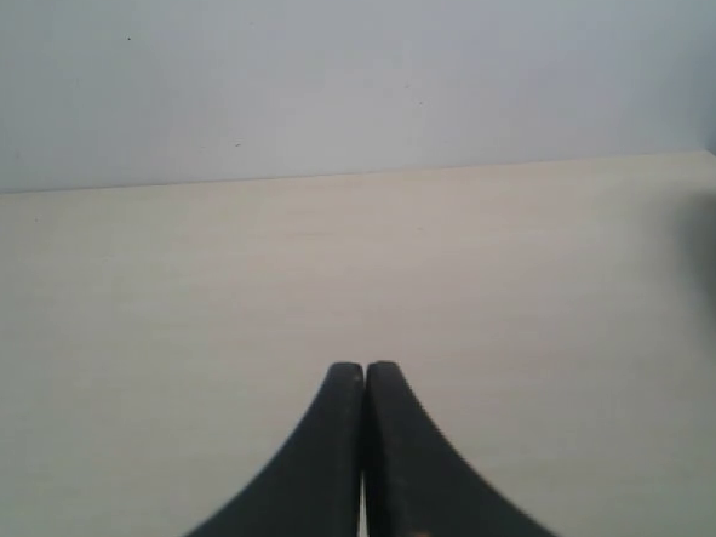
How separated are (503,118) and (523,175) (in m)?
0.066

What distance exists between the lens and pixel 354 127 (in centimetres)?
64.2

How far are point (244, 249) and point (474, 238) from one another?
0.210 m

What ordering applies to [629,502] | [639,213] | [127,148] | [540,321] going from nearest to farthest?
[629,502] < [540,321] < [639,213] < [127,148]

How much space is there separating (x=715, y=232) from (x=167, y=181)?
554mm

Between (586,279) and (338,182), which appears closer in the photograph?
(586,279)

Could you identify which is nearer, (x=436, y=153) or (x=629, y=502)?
(x=629, y=502)

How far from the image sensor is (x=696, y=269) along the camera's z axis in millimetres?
482

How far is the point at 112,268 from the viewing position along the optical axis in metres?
0.530

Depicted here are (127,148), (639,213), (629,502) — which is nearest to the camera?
(629,502)

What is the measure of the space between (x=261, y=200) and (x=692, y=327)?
41.3 centimetres

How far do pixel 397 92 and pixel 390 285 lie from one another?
23.9cm

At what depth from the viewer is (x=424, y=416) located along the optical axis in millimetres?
96

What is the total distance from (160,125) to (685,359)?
53.1 centimetres

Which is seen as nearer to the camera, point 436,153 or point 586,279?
point 586,279

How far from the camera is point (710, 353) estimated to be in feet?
1.314

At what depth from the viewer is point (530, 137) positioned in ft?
2.148

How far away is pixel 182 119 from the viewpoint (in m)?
0.632

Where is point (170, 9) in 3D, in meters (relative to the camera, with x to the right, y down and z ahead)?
(-0.179, -0.247, 0.563)

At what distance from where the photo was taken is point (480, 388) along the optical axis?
384mm

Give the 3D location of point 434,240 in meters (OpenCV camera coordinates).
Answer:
(0.069, -0.025, 0.541)

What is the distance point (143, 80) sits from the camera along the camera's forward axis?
1.986 feet

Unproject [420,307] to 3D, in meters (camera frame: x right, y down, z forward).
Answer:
(0.048, 0.030, 0.459)
